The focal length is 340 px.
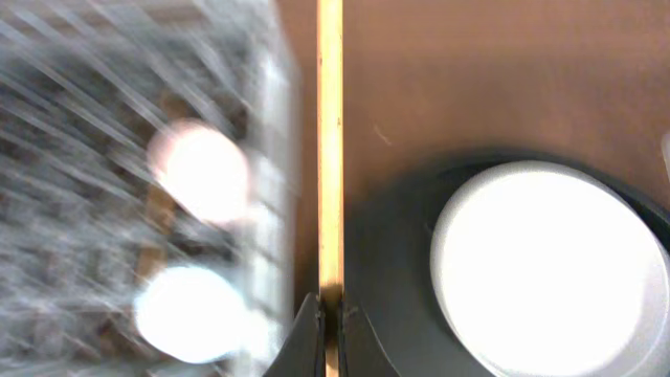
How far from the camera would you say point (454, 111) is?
36.3 cm

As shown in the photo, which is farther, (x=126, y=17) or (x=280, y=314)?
(x=126, y=17)

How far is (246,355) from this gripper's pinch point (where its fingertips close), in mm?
153

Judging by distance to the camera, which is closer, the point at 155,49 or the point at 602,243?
the point at 602,243

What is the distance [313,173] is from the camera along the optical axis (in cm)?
35.2

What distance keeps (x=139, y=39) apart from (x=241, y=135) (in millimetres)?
150

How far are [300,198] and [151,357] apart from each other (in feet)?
0.64

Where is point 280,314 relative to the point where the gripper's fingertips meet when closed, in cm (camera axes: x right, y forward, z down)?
(-4.3, 17.1, 6.5)

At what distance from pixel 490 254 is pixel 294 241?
184mm

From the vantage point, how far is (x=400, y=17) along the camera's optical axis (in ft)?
1.33

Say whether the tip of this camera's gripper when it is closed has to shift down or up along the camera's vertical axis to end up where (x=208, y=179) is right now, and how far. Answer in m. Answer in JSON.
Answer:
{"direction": "up", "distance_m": 0.041}

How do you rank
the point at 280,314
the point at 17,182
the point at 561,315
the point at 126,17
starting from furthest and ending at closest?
the point at 17,182, the point at 126,17, the point at 561,315, the point at 280,314

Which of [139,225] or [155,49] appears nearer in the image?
[139,225]

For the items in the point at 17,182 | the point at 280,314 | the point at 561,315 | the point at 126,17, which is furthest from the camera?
the point at 17,182

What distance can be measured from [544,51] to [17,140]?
1.950 ft

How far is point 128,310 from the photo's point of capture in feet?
1.03

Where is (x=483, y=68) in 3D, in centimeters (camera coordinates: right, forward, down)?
(16.4, 37.6, -13.4)

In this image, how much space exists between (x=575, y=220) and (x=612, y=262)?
0.05m

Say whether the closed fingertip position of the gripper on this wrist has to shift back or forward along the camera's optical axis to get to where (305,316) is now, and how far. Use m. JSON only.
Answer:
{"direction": "back", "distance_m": 0.019}

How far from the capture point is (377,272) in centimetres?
31.6

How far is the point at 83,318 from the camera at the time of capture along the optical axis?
0.31m

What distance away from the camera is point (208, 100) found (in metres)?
0.38

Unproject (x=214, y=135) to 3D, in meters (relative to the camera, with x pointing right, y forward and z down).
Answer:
(-0.091, 0.255, -0.040)

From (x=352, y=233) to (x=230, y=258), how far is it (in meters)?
0.12

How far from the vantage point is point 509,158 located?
1.061 ft

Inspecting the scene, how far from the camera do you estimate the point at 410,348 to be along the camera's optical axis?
0.972ft

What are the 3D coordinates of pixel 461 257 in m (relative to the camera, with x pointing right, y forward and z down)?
(0.116, 0.313, 0.063)
